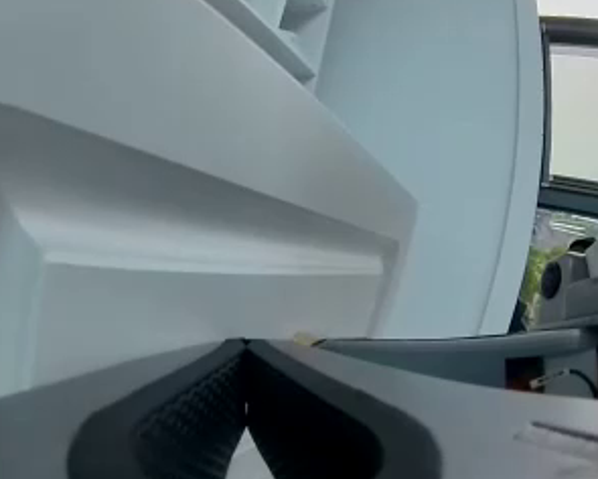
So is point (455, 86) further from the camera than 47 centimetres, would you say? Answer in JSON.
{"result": true}
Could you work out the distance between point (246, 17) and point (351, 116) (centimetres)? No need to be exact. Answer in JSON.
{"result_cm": 70}
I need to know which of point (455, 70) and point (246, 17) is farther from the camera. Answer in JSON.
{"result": "point (455, 70)"}
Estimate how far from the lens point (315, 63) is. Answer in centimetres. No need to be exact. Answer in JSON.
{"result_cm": 109}
